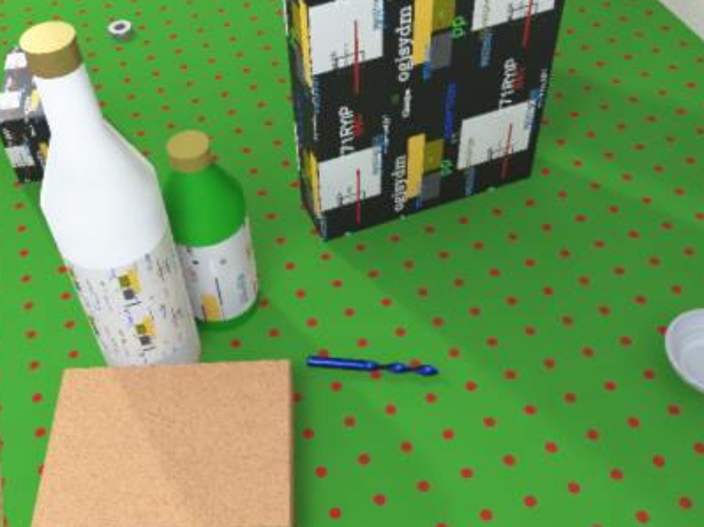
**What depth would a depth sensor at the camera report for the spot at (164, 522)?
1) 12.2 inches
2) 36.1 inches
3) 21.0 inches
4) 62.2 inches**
3

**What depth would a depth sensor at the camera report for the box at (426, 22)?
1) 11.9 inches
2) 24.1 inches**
2

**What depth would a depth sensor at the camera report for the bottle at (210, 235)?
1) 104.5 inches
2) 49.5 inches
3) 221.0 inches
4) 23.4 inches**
4

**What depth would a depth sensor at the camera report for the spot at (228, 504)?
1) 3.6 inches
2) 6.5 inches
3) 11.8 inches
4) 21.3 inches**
4

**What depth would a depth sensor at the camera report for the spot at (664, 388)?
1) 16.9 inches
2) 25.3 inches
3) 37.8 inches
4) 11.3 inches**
2

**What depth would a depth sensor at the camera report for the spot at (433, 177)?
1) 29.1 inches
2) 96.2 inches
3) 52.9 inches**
1

